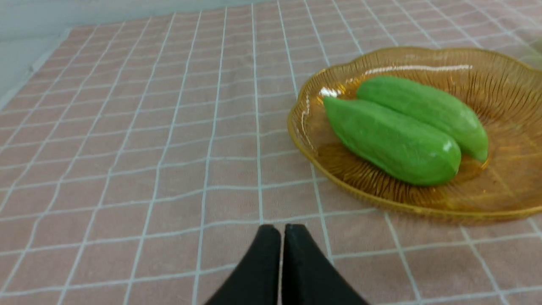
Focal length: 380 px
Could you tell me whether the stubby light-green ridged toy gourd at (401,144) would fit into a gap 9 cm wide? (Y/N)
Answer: Y
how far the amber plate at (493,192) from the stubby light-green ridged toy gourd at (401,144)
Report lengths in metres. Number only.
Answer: 0.080
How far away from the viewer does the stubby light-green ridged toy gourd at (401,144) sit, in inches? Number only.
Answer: 11.3
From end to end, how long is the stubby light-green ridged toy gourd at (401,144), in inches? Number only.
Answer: 4.7
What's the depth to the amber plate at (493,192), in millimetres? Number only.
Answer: 291
